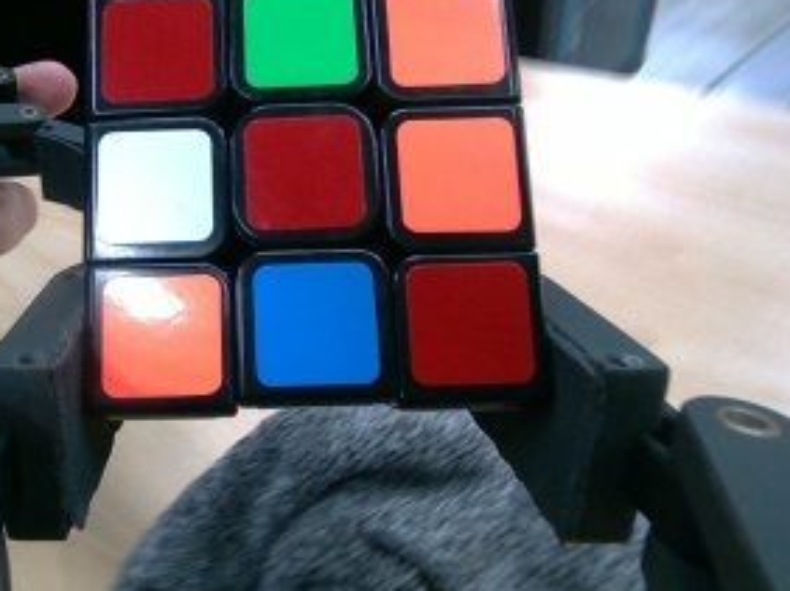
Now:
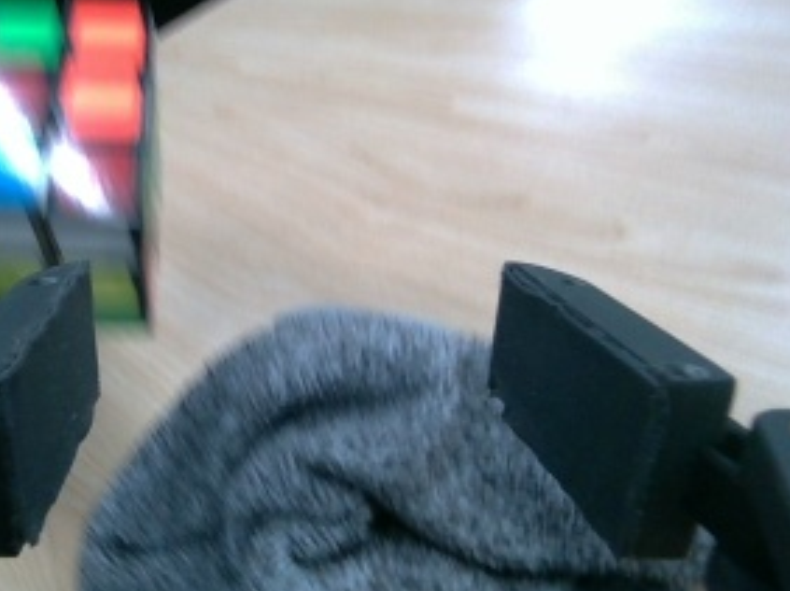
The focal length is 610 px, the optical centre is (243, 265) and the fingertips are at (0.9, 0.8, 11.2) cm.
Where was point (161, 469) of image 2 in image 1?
[203, 517]
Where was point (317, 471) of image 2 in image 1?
[376, 545]
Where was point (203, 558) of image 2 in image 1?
out of view
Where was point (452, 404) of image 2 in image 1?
[506, 496]
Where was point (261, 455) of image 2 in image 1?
[314, 519]
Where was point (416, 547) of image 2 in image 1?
out of view
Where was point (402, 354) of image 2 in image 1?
[459, 434]
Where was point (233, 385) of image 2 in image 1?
[287, 440]
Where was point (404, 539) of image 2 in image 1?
out of view
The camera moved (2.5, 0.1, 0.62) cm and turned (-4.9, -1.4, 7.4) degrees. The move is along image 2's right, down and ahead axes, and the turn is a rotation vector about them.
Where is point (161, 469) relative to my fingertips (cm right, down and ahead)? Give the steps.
Match in image 1: (203, 517)
Lens distortion: small
Without the rotation = (203, 517) rotated by (4.9, 1.4, -7.4) degrees = (247, 460)
Shift in x = 247 − 161 = 86 px
Pixels from centre = 247 − 243 = 4 px
Depth = (focal length × move right − pixels from centre × move ahead) / shift = (610 × 2.5 − 4 × 0.62) / 86 = (1525 − 2.48) / 86 = 1522.52 / 86 = 17.7 cm
Right of the camera = (x − centre x) × depth / focal length = (161 − 243) × 17.7 / 610 = -2.4 cm
Down from the camera = (y − centre y) × depth / focal length = (469 − 265) × 17.7 / 610 = 5.9 cm
From the fingertips = (right, down, depth) − fingertips = (-2.4, 5.9, 17.7) − (0.9, 0.8, 11.2) = (-3.3, 5.1, 6.5) cm
Is that point where the fingertips would close? no
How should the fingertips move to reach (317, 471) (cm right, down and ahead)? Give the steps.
Match in image 1: (376, 545)
Lens distortion: small
Without the rotation = (376, 545) rotated by (4.9, 1.4, -7.4) degrees = (418, 466)
Shift in x = 418 − 317 = 101 px
Pixels from centre = 418 − 243 = 175 px
Depth = (focal length × move right − pixels from centre × move ahead) / shift = (610 × 2.5 − 175 × 0.62) / 101 = (1525 − 108.5) / 101 = 1416.5 / 101 = 14.0 cm
Right of the camera = (x − centre x) × depth / focal length = (317 − 243) × 14.0 / 610 = 1.7 cm
Down from the camera = (y − centre y) × depth / focal length = (471 − 265) × 14.0 / 610 = 4.7 cm
From the fingertips = (right, down, depth) − fingertips = (1.7, 4.7, 14.0) − (0.9, 0.8, 11.2) = (0.8, 3.9, 2.8) cm
Is that point where the fingertips would close? no
